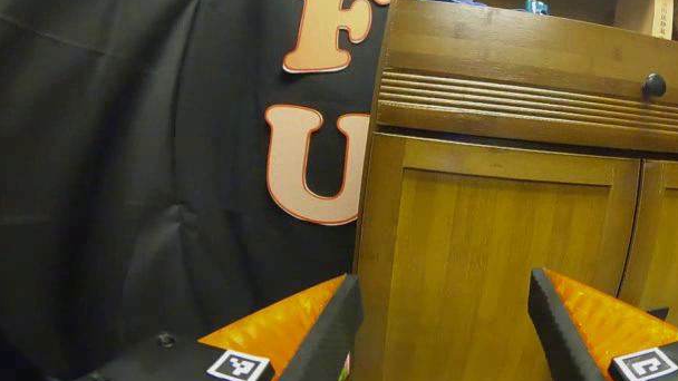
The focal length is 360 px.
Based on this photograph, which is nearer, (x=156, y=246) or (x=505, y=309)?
(x=505, y=309)

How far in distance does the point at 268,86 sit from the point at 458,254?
0.73 meters

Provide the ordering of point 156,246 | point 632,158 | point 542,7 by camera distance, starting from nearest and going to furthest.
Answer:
1. point 632,158
2. point 542,7
3. point 156,246

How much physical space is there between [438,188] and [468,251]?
72 millimetres

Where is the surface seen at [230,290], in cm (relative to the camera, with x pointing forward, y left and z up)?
(94.3, 31.6, -32.3)

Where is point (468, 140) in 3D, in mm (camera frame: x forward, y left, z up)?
(290, -112, 47)

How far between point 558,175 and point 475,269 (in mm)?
124

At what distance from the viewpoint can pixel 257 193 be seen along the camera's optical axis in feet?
3.02

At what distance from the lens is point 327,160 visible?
0.86 m

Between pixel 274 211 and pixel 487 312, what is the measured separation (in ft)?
2.23

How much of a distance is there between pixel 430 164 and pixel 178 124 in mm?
743

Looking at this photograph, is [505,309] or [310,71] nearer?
[505,309]

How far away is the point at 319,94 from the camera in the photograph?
2.762 ft

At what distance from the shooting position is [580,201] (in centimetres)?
27.3

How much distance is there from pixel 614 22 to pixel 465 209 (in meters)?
0.62

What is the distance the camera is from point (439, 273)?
0.31 meters

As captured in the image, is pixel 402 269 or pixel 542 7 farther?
pixel 542 7

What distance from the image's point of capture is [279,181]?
89.8 centimetres

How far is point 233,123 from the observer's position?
0.90 meters

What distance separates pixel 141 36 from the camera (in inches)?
26.44

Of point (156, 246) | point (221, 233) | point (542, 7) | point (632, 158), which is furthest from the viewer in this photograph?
point (221, 233)

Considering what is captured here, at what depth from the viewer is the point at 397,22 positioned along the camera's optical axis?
0.30 m

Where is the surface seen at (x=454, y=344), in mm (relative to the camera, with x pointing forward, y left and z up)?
(323, -101, -185)
